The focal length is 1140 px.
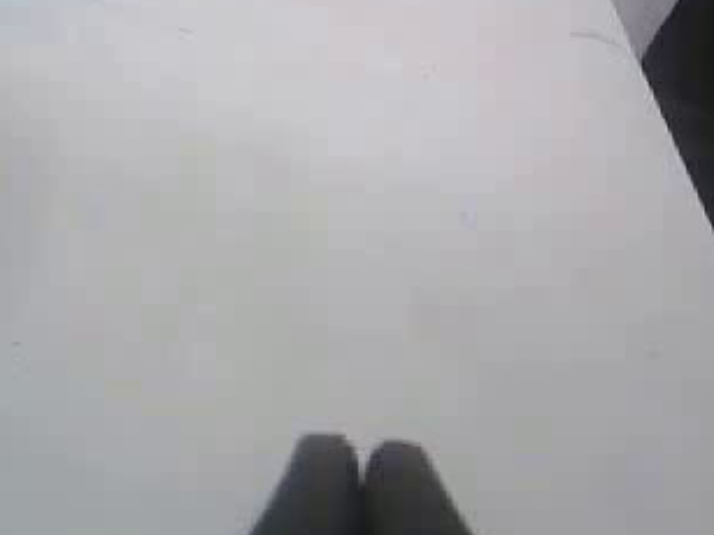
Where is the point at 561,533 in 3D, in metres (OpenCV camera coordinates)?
(0.061, 0.079, 0.346)

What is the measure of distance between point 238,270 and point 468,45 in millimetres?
238

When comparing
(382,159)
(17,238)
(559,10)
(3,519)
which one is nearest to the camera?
(3,519)

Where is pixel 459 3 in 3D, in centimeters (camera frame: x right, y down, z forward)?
(5.5, -14.1, 60.7)

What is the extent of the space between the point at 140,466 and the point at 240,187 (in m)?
0.136

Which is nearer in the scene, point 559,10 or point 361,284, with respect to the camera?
point 361,284

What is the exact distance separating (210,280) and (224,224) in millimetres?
30

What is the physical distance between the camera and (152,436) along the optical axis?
32.3 centimetres

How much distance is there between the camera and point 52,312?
0.345m

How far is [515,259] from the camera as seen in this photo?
1.461 feet

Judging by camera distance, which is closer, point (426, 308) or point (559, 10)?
point (426, 308)

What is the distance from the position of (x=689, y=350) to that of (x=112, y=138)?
0.231 metres

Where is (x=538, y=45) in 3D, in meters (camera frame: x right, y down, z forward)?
(0.096, -0.117, 0.601)

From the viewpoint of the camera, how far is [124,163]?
408 millimetres

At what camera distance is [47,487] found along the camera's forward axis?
0.983ft

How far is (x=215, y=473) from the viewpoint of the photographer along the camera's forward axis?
321 millimetres

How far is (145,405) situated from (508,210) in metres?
0.197

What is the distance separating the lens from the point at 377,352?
380 millimetres

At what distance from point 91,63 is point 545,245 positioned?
194mm

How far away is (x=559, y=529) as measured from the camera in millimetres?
348

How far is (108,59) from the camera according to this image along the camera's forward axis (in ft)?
1.491

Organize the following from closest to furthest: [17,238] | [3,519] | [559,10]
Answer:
1. [3,519]
2. [17,238]
3. [559,10]

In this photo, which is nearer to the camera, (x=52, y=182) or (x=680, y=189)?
(x=52, y=182)
